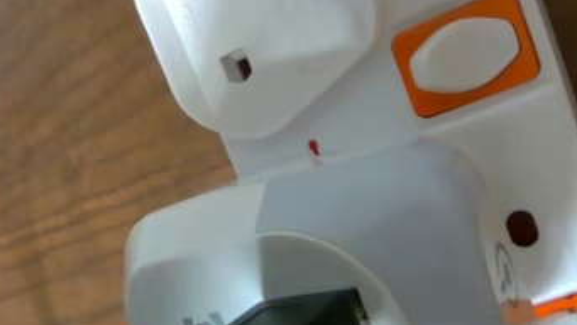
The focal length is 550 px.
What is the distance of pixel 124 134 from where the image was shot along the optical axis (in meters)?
0.168

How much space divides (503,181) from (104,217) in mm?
133

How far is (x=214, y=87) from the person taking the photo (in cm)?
11.2

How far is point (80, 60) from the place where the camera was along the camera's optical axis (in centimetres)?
16.9

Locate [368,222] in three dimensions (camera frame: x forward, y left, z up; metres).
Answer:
(0.074, -0.011, -0.008)

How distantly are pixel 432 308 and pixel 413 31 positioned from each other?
4.8 centimetres

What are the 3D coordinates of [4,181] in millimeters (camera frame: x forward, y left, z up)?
(204, 104, -7)

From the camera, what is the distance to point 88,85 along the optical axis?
0.170 meters

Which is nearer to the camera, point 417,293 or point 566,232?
point 417,293

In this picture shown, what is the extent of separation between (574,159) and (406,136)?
0.029 meters

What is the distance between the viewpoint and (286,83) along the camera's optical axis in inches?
4.13

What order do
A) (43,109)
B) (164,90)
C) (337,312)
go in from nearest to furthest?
(337,312)
(164,90)
(43,109)

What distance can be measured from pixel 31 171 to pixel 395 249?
0.527ft

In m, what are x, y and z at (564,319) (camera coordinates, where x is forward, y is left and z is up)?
(0.096, -0.050, -0.028)

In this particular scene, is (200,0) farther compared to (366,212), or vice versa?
(200,0)

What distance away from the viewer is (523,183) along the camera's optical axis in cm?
9.4

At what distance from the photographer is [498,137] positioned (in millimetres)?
94

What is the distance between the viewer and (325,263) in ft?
0.245

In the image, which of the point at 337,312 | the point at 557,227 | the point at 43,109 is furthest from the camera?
the point at 43,109

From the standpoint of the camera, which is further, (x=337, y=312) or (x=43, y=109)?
(x=43, y=109)

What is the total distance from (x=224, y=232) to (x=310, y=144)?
0.031 metres

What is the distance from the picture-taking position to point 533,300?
9.7 cm
